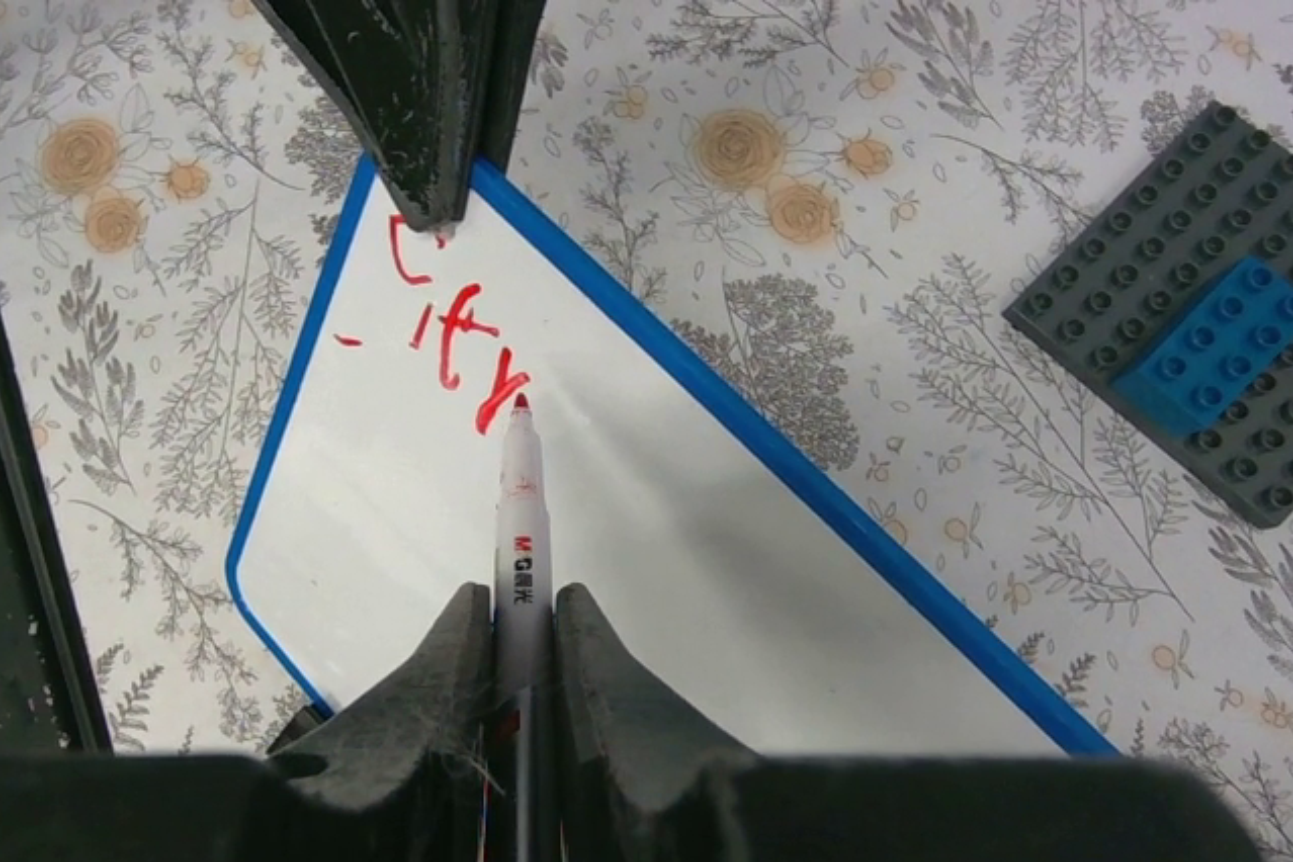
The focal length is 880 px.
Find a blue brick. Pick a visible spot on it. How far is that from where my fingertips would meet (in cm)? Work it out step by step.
Where the fingertips would meet: at (523, 604), depth ≈ 14.9 cm
Blue brick: at (1202, 363), depth ≈ 31.9 cm
Forward = object depth − fingertip depth = 31.9 − 14.9 = 17.0 cm
Right of the fingertips ≈ 25.0 cm
Down from the fingertips ≈ -6.7 cm
Straight-line distance = √(forward² + right² + down²) = √(17.0² + 25.0² + (-6.7)²) = 31.0 cm
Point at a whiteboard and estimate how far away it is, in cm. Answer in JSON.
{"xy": [767, 597], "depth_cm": 18.5}
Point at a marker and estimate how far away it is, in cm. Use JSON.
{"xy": [523, 814], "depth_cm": 10.6}
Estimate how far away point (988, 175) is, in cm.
37.0
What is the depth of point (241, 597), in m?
0.331
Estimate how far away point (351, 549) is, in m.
0.275
